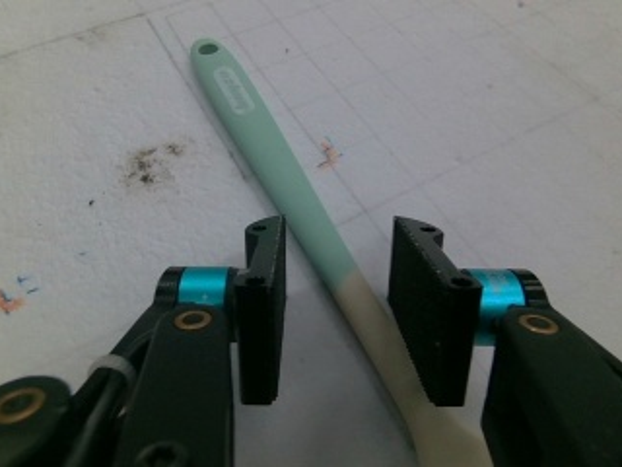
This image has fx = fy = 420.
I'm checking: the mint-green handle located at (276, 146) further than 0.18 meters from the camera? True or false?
false
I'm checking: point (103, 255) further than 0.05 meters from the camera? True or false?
true
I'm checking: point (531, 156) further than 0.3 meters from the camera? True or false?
false
